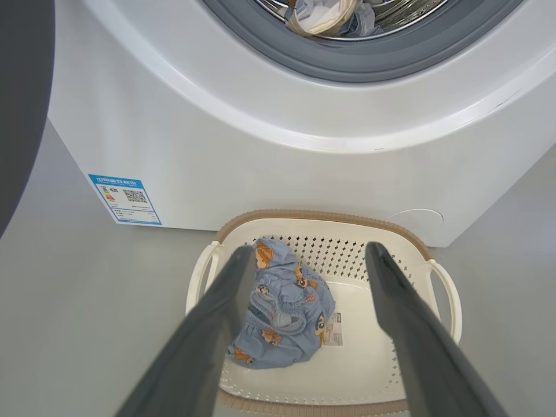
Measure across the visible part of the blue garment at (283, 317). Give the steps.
Real span ≈ 14.8 cm
Endpoints: (272, 368), (298, 257)
Apparent span = √((298 - 272)² + (368 - 257)²) = 114 px
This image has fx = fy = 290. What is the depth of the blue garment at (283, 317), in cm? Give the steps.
Distance from the camera = focal length · real span / apparent span = 290 · 14.8 / 114 = 37.6 cm
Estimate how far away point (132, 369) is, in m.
0.35
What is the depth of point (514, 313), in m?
0.48
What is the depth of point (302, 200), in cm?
40.3
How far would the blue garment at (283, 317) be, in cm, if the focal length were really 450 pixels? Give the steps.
Distance from the camera = focal length · real span / apparent span = 450 · 14.8 / 114 = 58.4 cm
